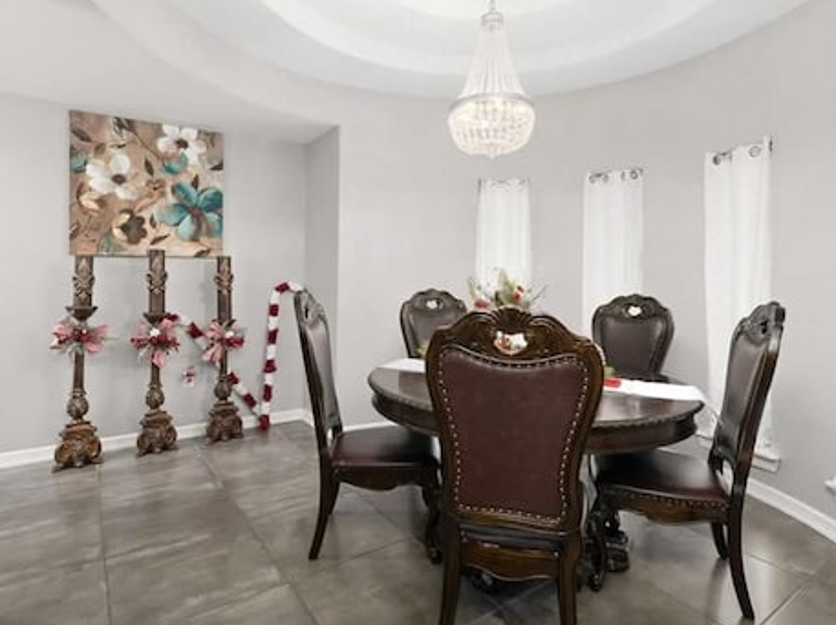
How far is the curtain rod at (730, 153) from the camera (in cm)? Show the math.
Edge pixels: (709, 156), (772, 145)
True size ≈ 37.1 cm
Size in the image = √((772 - 709)² + (156 - 145)²) = 64 px
Focal length ≈ 500 px
Distance from the camera = focal length × true size / size in the image = 500 × 37.1 / 64 = 289.8 cm
